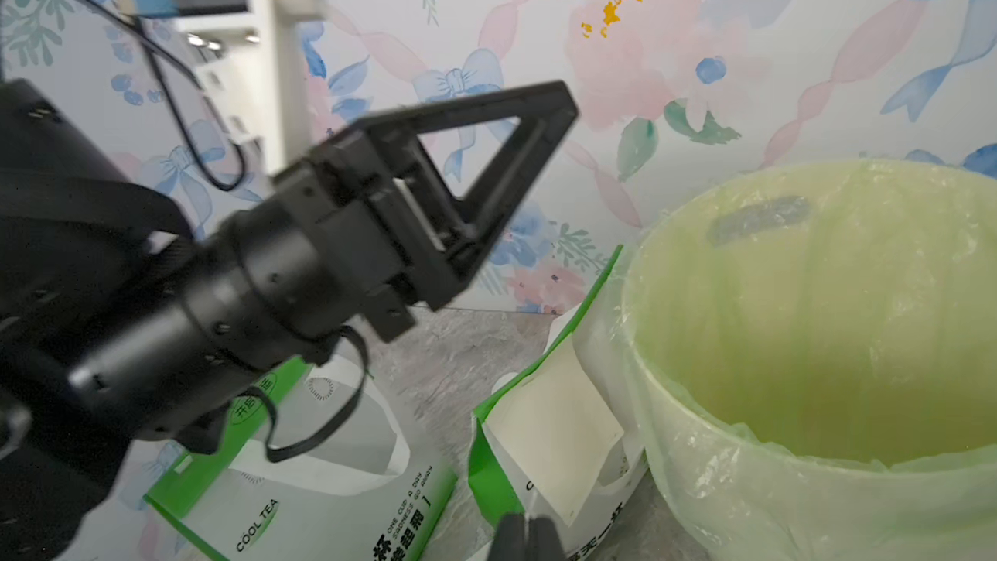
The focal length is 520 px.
**Question:** How wide is the plain white rectangular paper receipt where the fingers would close on it?
1: 9.0cm
2: 5.4cm
**Answer:** 1

**Question:** What depth does the camera see the plain white rectangular paper receipt at?
1: 20.6cm
2: 80.2cm
3: 158.1cm
4: 40.7cm
**Answer:** 4

